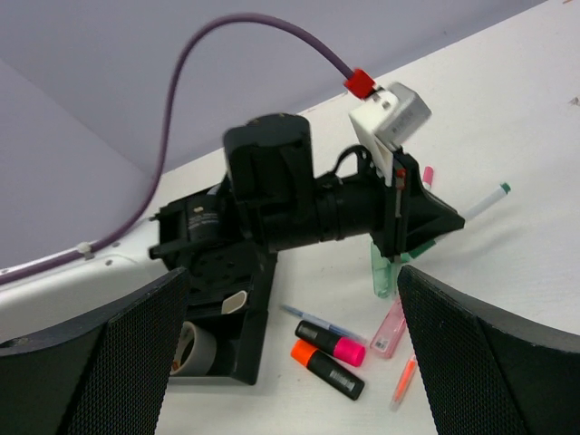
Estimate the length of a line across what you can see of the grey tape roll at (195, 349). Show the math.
Real size: about 6.9 cm
Edge pixels: (189, 376), (202, 329)
Apparent size = sqrt((202 - 189)^2 + (376 - 329)^2) = 49 px
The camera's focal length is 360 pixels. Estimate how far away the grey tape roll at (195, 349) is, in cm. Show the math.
Distance = focal length * real size / apparent size = 360 * 6.9 / 49 = 50.7 cm
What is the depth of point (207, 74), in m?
0.806
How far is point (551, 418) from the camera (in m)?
0.063
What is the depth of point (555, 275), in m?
0.358
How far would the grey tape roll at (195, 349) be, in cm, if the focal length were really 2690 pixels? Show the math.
Distance = focal length * real size / apparent size = 2690 * 6.9 / 49 = 378.8 cm
